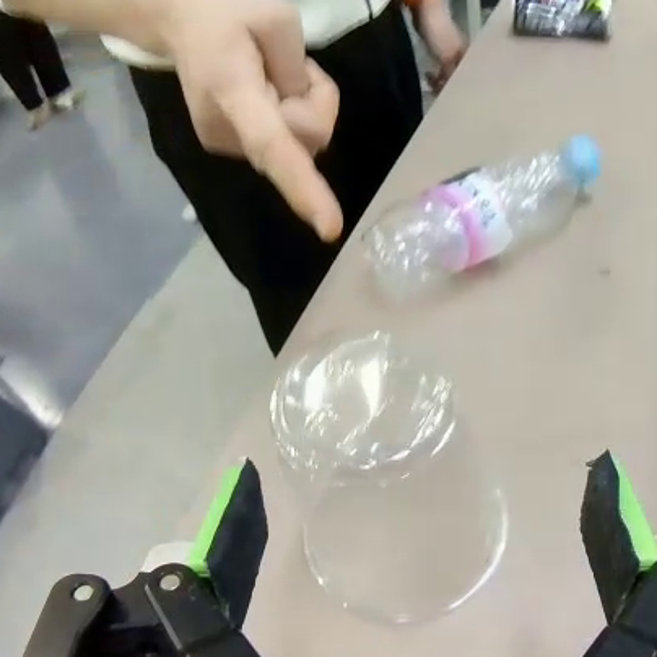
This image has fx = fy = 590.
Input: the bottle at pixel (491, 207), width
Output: roughly 5.2 cm
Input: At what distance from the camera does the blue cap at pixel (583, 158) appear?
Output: Roughly 36.7 cm.
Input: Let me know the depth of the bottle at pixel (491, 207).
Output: 33.2 cm, roughly.
